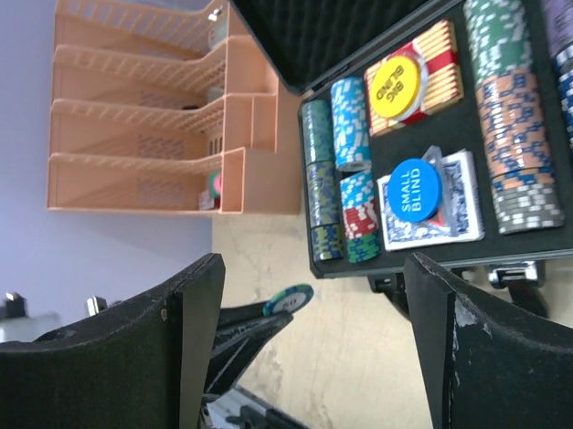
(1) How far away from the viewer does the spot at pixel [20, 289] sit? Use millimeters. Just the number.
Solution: 665
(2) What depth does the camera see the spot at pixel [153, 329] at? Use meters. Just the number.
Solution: 0.089
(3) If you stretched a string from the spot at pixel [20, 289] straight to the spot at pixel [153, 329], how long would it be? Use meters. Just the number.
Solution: 0.706
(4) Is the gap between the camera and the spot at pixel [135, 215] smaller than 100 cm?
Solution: yes
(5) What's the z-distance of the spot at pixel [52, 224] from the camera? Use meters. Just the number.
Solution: 0.692
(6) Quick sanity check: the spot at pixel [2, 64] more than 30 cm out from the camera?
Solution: yes
